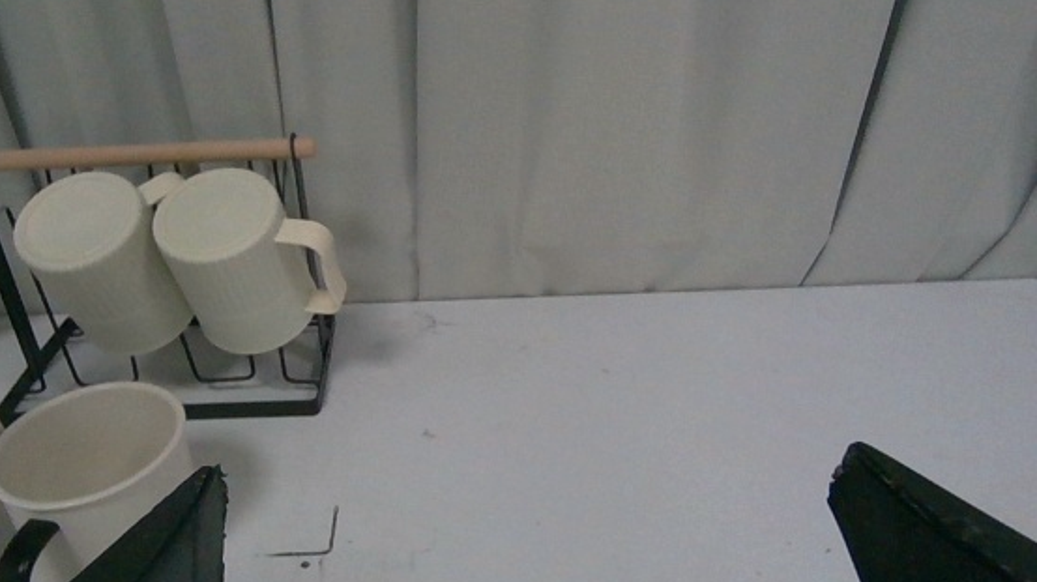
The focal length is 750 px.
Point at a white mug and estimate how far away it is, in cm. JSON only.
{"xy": [94, 457], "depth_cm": 41.4}
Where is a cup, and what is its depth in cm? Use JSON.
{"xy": [233, 247], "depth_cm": 42.1}
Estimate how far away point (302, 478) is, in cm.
46.6
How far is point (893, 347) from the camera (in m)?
0.580
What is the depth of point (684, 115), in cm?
53.6
